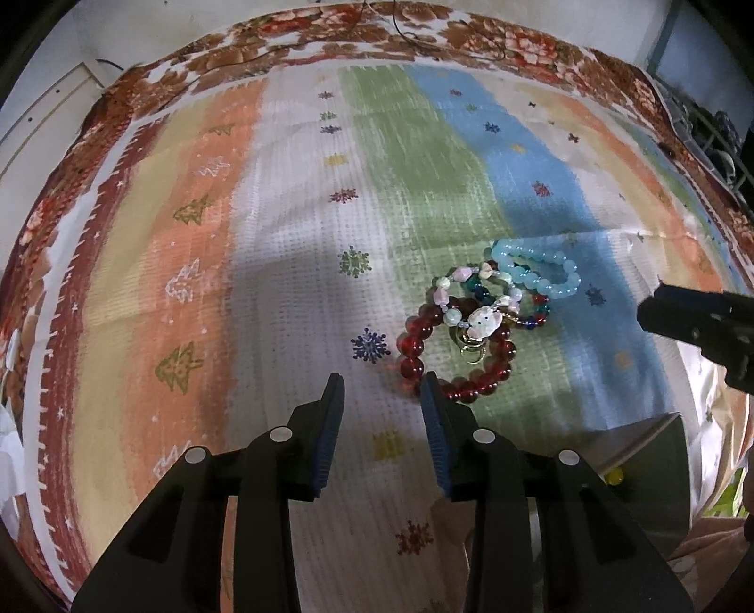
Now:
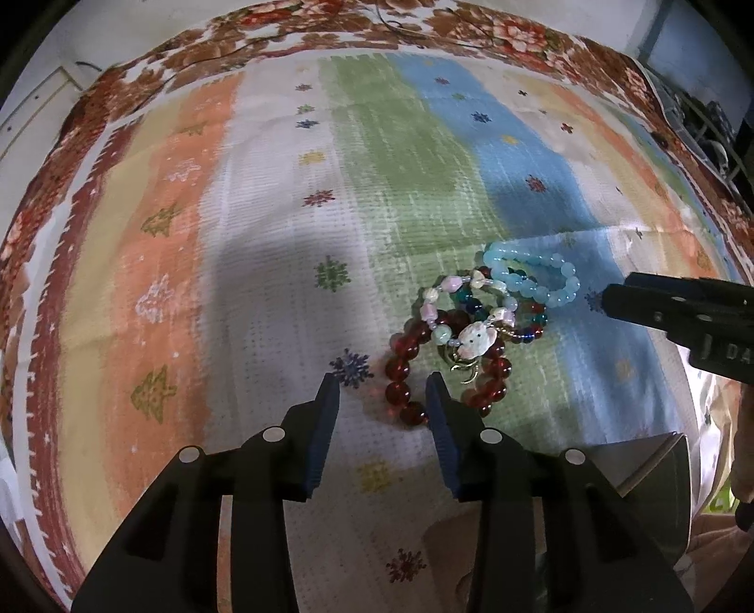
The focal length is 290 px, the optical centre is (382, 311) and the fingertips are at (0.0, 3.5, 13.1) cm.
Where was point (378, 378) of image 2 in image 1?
[394, 355]
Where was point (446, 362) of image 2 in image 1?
[457, 343]
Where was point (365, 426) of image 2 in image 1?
[381, 397]
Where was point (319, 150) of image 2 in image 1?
[342, 154]
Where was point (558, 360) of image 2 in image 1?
[560, 347]
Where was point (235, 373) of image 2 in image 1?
[262, 346]
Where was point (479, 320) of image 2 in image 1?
[487, 305]
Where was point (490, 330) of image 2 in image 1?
[496, 314]
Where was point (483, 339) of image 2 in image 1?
[490, 321]
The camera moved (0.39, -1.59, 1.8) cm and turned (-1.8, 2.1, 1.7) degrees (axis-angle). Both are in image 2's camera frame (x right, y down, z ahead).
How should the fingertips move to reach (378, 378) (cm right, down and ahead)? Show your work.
Match in image 1: (394, 355)
Lens distortion: small
Corrected for the turn = (394, 355) rotated by (1.8, -2.1, -1.7) degrees = (384, 345)
Shift in y = 345 - 378 = -33 px
Pixels from centre = 345 - 311 = 34 px
Depth = (focal length * move down - pixels from centre * move ahead) / shift = (290 * (-1.59) - 34 * 1.8) / (-33) = (-461.1 - 61.2) / (-33) = -522.3 / (-33) = 15.8 cm
Right of the camera = (x - centre x) * depth / focal length = (378 - 382) * 15.8 / 290 = -0.2 cm
Down from the camera = (y - centre y) * depth / focal length = (378 - 311) * 15.8 / 290 = 3.7 cm
From the fingertips = (right, down, depth) - fingertips = (-0.2, 3.7, 15.8) - (0.0, 3.5, 13.1) = (-0.2, 0.2, 2.7) cm
Between the fingers? no
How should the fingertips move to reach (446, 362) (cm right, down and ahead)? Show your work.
Match in image 1: (457, 343)
Lens distortion: small
Corrected for the turn = (457, 343) rotated by (1.8, -2.1, -1.7) degrees = (446, 332)
Shift in y = 332 - 362 = -30 px
Pixels from centre = 332 - 311 = 21 px
Depth = (focal length * move down - pixels from centre * move ahead) / shift = (290 * (-1.59) - 21 * 1.8) / (-30) = (-461.1 - 37.8) / (-30) = -498.9 / (-30) = 16.6 cm
Right of the camera: about 3.8 cm
Down from the camera: about 3.0 cm
From the fingertips = (right, down, depth) - fingertips = (3.8, 3.0, 16.6) - (0.0, 3.5, 13.1) = (3.8, -0.5, 3.5) cm
Between the fingers? no
